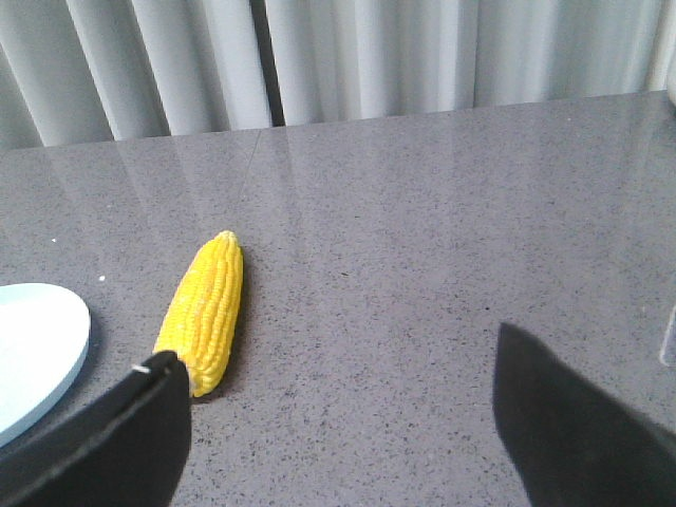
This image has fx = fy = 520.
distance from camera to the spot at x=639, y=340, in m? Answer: about 0.372 m
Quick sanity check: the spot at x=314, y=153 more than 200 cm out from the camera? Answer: no
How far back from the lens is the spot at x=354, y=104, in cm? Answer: about 76.4 cm
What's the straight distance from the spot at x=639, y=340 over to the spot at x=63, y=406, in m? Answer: about 0.411 m
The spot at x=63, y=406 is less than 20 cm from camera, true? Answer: no
